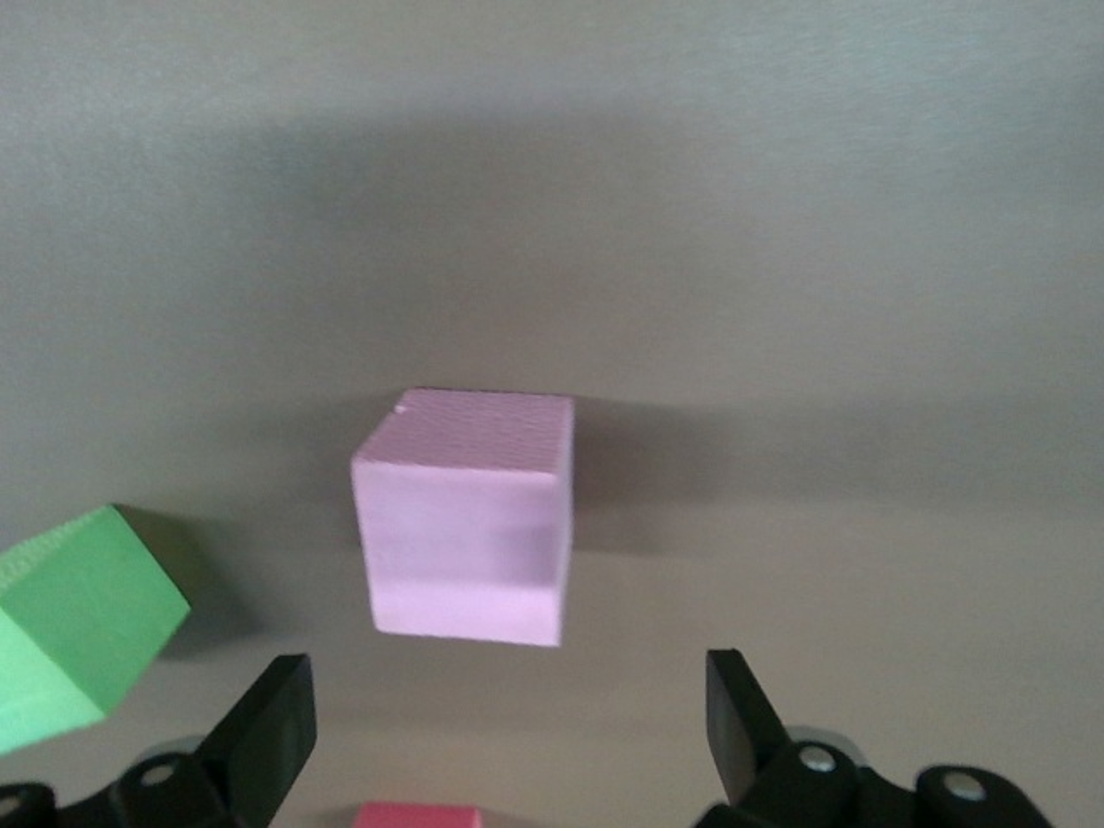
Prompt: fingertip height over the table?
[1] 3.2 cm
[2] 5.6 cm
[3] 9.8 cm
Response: 3

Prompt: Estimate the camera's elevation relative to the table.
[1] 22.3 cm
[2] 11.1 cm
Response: 1

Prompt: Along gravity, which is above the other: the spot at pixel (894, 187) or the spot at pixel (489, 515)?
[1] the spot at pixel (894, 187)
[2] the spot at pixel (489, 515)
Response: 2

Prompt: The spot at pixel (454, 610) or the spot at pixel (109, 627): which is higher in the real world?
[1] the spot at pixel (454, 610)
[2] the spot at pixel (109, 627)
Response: 1

